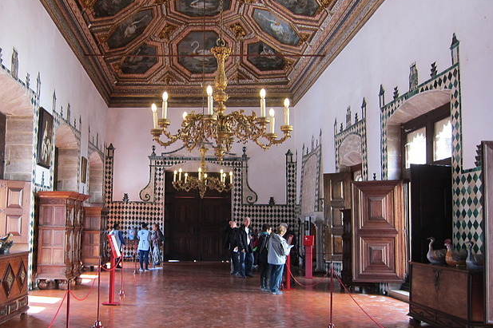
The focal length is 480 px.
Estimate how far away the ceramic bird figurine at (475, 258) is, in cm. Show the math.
Edges: (472, 241), (472, 269)
Actual size ≈ 33.7 cm
Apparent size = 269 - 241 = 28 px
Depth = focal length · actual size / apparent size = 480 · 33.7 / 28 = 577.7 cm
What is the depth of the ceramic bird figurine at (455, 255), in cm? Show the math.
Edges: (449, 239), (450, 266)
Actual size ≈ 34.3 cm
Apparent size = √((450 - 449)² + (266 - 239)²) = 27 px
Depth = focal length · actual size / apparent size = 480 · 34.3 / 27 = 609.8 cm
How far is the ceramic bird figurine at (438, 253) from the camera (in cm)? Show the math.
Edges: (432, 236), (432, 264)
Actual size ≈ 37.3 cm
Apparent size = 264 - 236 = 28 px
Depth = focal length · actual size / apparent size = 480 · 37.3 / 28 = 639.4 cm
